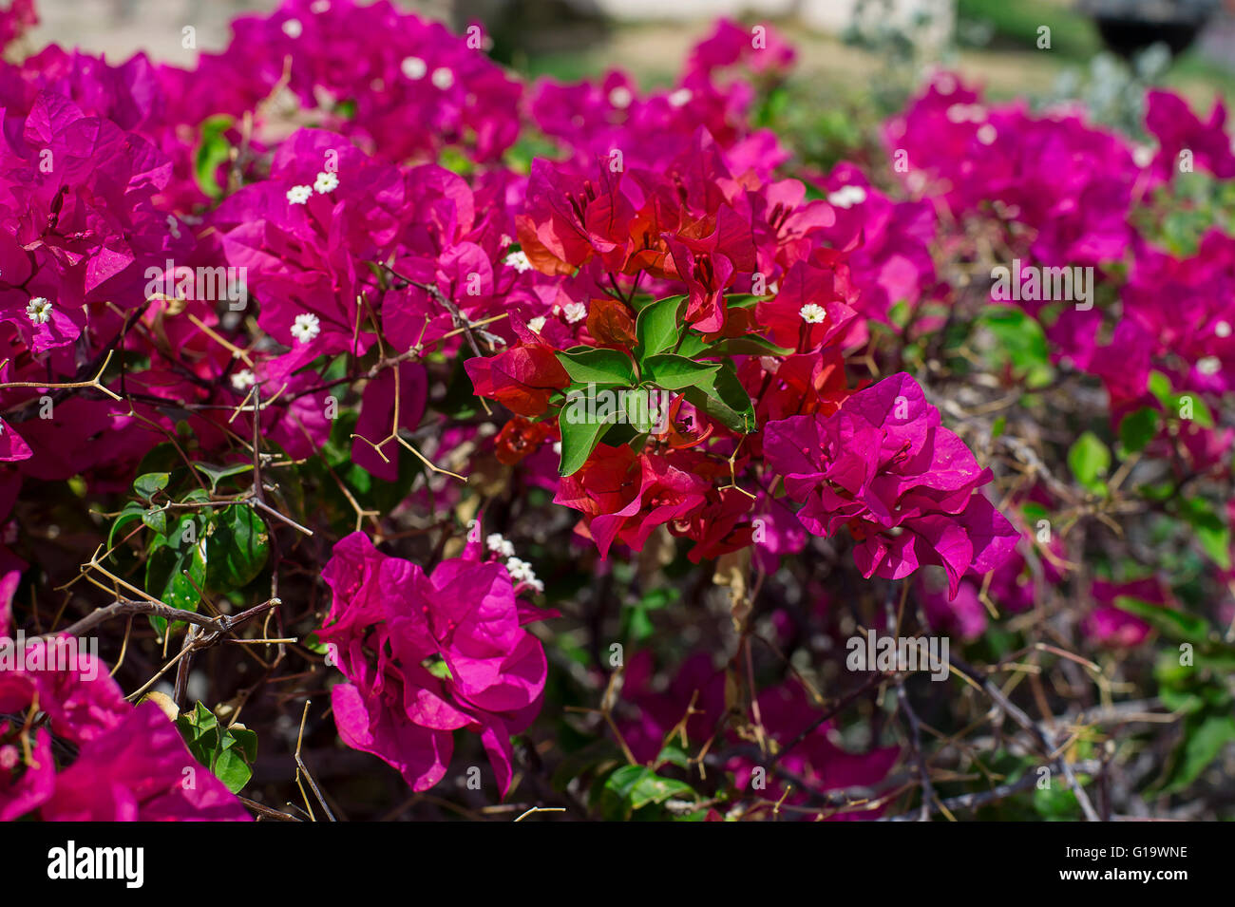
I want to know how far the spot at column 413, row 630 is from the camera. Approximately 58.7 cm.
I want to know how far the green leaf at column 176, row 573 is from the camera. Approximately 62.4 cm.
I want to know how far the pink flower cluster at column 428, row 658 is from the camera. Approximately 61.4 cm.
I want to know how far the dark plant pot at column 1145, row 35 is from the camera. Approximately 412.8 cm.
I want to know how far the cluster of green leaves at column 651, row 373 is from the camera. Approximately 59.5 cm.
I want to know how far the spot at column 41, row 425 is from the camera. Approximately 65.4 cm.
